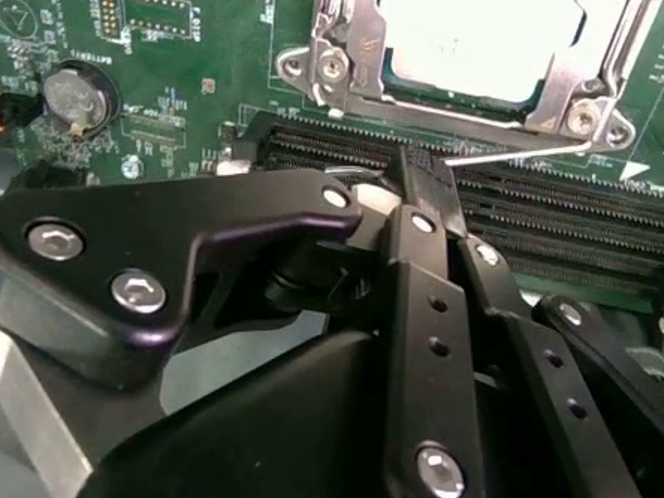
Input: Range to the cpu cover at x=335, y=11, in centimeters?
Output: 15.0
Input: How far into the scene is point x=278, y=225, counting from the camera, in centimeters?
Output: 10.0
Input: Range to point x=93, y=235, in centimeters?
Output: 7.9
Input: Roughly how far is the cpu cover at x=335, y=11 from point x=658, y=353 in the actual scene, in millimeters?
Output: 146
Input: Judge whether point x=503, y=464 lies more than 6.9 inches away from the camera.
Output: no
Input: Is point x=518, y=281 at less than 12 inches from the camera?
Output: yes
